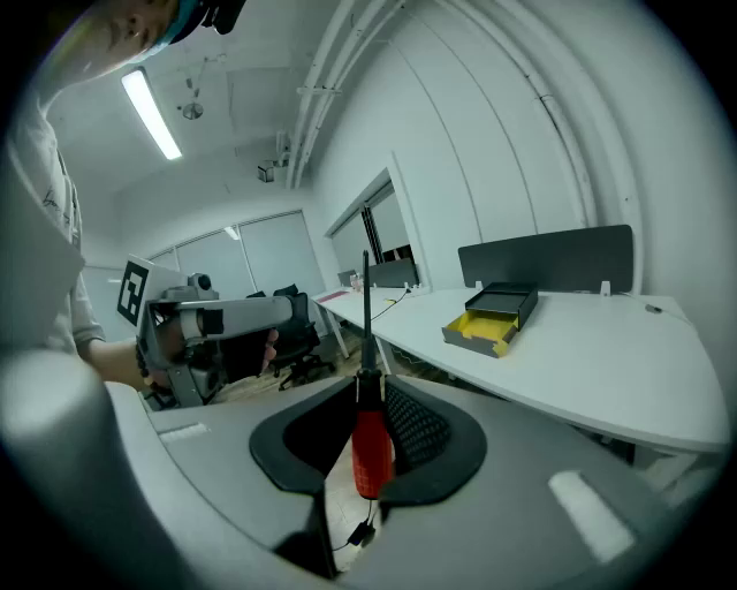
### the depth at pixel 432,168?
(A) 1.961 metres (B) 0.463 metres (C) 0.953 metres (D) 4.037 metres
(C)

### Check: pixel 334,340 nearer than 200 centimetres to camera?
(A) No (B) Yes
(A)

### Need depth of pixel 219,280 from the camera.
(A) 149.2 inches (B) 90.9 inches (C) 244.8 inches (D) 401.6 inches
(B)

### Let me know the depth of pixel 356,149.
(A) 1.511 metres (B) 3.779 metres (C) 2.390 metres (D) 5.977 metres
(A)

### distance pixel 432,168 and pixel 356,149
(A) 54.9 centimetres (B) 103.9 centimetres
(B)

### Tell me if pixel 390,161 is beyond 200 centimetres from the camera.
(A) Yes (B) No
(B)

